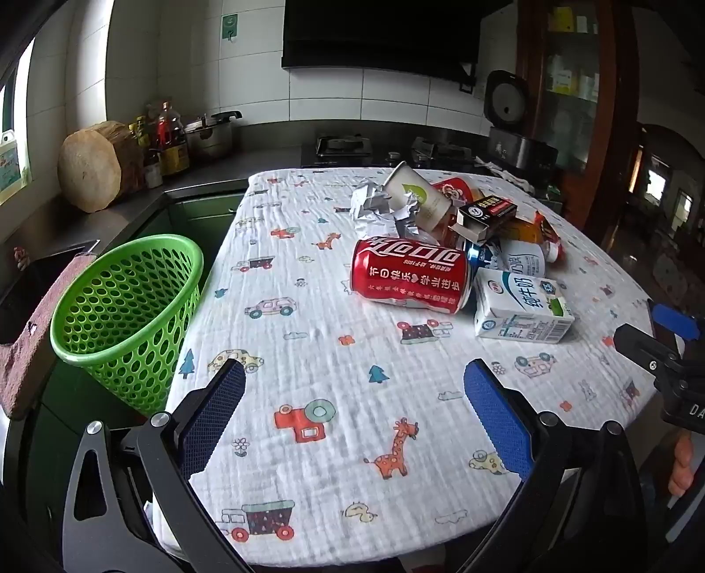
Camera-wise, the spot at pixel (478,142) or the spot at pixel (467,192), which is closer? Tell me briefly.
The spot at pixel (467,192) is closer to the camera.
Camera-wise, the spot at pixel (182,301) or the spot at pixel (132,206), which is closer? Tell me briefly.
The spot at pixel (182,301) is closer to the camera.
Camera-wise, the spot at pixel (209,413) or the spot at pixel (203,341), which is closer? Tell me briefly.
The spot at pixel (209,413) is closer to the camera.
